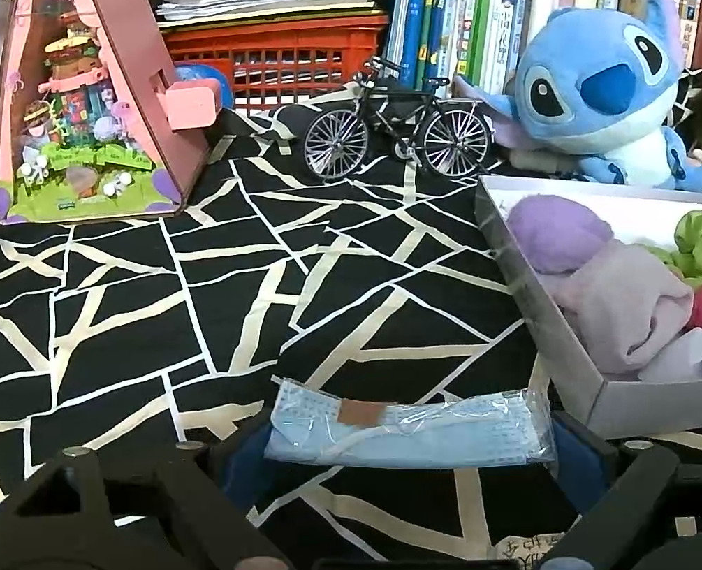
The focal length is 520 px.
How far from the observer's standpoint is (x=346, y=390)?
0.23 meters

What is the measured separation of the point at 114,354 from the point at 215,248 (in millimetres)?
116

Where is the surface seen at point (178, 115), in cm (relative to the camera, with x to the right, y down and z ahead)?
(-14.1, -13.5, 38.9)

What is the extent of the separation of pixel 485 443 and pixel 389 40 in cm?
43.2

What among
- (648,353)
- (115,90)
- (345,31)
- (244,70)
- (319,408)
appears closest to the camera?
(319,408)

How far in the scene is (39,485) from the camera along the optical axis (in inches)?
2.99

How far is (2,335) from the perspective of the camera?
0.851ft

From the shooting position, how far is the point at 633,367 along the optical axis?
7.79 inches

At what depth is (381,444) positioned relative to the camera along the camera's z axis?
0.13m

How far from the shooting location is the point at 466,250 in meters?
0.35

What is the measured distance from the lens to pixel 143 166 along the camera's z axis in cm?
38.0

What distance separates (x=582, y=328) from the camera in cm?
21.8

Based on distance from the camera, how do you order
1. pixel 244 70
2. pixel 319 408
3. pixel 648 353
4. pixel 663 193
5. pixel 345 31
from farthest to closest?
pixel 244 70 > pixel 345 31 > pixel 663 193 > pixel 648 353 > pixel 319 408

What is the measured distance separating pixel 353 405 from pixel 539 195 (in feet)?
0.85

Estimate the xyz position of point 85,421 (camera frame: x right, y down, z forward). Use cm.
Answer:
(-12.4, 6.1, 21.3)

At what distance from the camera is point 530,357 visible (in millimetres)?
252

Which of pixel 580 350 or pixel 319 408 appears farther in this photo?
pixel 580 350

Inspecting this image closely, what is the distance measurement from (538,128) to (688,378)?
27.8 centimetres

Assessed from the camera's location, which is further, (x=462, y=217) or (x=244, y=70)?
(x=244, y=70)

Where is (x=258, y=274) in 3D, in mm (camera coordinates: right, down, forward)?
(-57, -7, 314)

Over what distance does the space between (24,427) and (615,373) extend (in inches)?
10.70

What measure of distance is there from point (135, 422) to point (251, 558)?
0.18 meters

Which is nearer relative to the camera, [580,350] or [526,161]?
[580,350]
